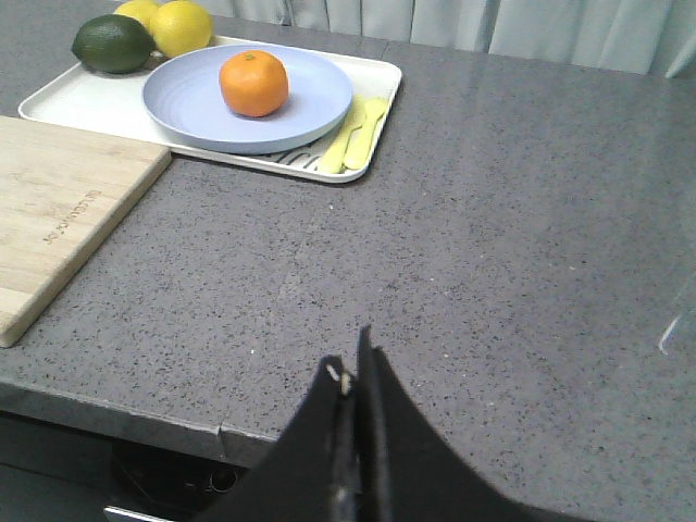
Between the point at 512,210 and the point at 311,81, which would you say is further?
the point at 311,81

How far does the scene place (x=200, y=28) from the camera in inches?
26.39

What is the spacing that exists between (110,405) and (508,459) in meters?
0.25

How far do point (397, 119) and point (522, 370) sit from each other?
34.2cm

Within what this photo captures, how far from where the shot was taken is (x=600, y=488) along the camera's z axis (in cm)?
31.4

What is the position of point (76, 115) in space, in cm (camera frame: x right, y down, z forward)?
(-28.7, -14.2, 57.9)

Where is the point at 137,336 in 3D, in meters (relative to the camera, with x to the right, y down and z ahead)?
(-0.145, 0.062, 0.378)

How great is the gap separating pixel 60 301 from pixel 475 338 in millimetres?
306

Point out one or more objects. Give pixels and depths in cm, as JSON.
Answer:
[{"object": "cream-white tray", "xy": [76, 103], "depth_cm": 59.8}, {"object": "pale lavender-blue plate", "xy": [317, 103], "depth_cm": 61.2}, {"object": "orange", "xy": [252, 83], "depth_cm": 54.7}]

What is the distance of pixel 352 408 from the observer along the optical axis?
0.09 metres

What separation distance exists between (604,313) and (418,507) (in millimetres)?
397

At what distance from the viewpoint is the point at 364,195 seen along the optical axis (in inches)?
19.92

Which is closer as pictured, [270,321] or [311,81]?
[270,321]

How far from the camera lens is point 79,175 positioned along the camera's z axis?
48.3 centimetres

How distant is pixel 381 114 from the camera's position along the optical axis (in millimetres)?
603

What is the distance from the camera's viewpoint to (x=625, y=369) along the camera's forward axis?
0.38 metres

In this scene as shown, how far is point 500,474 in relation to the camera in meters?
0.32

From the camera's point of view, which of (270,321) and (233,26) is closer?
(270,321)
